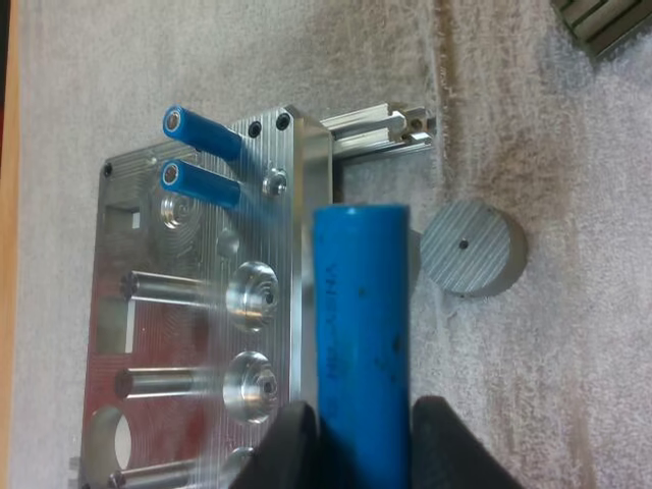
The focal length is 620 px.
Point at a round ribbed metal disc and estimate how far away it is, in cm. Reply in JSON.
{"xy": [474, 247], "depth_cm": 31.9}
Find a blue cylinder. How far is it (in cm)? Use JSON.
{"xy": [361, 241], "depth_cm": 9.2}
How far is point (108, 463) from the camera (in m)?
0.43
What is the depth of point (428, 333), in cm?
35.6
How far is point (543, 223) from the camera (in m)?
0.33
